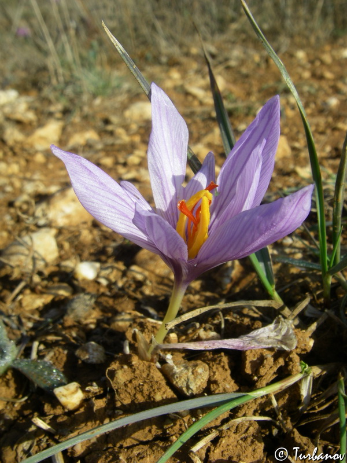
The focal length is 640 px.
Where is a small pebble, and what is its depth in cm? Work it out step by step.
Position in the image: (187, 376)
Endpoints: (161, 370), (207, 380)
Apparent span = √((207 − 161)² + (380 − 370)²) = 47 px
True span ≈ 1.2 cm
Distance from the camera = focal length × true span ÷ apparent span = 640 × 1.2 ÷ 47 = 16.3 cm
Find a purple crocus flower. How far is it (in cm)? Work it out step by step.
Position in the image: (199, 204)
Endpoints: (81, 199), (310, 197)
Apparent span = √((310 − 81)² + (199 − 197)²) = 229 px
True span ≈ 5.3 cm
Distance from the camera = focal length × true span ÷ apparent span = 640 × 5.3 ÷ 229 = 14.8 cm
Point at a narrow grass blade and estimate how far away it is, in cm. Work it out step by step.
Position in the image: (146, 89)
Endpoints: (102, 21), (198, 169)
Apparent span = √((198 − 102)² + (169 − 21)²) = 176 px
True span ≈ 4.5 cm
Distance from the camera = focal length × true span ÷ apparent span = 640 × 4.5 ÷ 176 = 16.4 cm
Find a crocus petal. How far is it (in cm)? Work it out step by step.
Position in the image: (167, 154)
Endpoints: (158, 87), (172, 226)
Apparent span = √((172 − 158)² + (226 − 87)²) = 140 px
True span ≈ 3.5 cm
Distance from the camera = focal length × true span ÷ apparent span = 640 × 3.5 ÷ 140 = 16.0 cm
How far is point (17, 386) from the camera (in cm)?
17.8
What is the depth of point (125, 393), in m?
0.16
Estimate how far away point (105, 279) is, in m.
0.21
